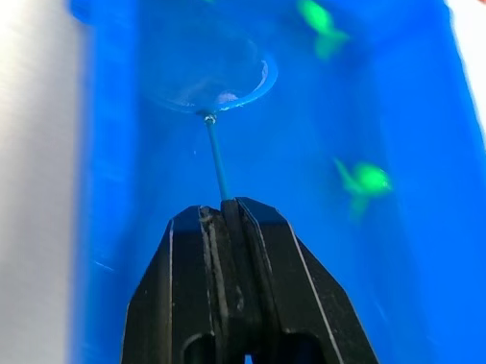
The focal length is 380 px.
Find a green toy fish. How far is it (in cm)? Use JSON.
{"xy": [328, 40], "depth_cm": 25.0}
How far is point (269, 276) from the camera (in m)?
0.06
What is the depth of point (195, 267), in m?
0.06
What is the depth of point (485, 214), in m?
0.19
